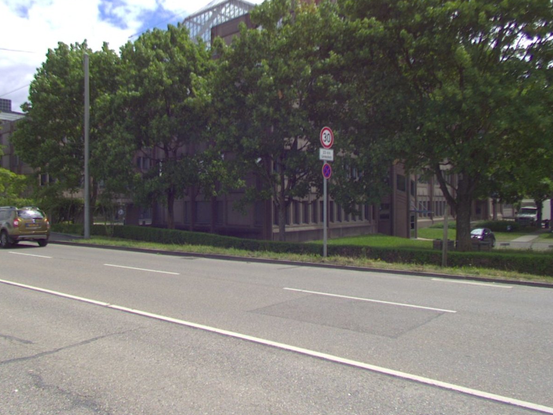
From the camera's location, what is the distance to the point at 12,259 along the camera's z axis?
13470 millimetres

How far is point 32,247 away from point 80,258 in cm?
614

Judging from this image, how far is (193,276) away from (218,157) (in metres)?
15.5

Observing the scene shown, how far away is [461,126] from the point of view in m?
18.9

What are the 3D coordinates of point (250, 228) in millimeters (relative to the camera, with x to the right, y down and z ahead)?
(-1852, 1420, 32571)

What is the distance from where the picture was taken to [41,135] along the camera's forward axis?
1082 inches

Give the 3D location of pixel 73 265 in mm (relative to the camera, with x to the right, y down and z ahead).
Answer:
(-5551, 1545, 12182)

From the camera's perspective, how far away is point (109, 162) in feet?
73.3

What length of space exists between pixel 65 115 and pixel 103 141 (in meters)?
3.28

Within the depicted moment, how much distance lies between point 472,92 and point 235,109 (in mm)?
10460

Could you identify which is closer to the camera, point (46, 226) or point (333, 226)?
point (46, 226)

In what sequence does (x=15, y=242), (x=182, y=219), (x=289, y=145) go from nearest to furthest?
(x=15, y=242) < (x=289, y=145) < (x=182, y=219)

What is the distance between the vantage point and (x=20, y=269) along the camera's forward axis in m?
11.1

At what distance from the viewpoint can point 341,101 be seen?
67.8 feet

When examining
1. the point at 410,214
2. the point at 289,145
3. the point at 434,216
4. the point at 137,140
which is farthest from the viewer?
the point at 434,216

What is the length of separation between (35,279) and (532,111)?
14.9m

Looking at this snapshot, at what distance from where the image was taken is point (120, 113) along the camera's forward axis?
24343 mm

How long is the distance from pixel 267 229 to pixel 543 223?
3689 cm

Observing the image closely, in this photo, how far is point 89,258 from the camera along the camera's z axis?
14419 mm

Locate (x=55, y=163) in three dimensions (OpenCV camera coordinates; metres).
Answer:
(-13.05, -2.51, 26.12)

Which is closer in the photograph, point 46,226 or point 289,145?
point 46,226

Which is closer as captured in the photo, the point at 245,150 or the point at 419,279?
the point at 419,279

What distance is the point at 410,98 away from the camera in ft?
65.1
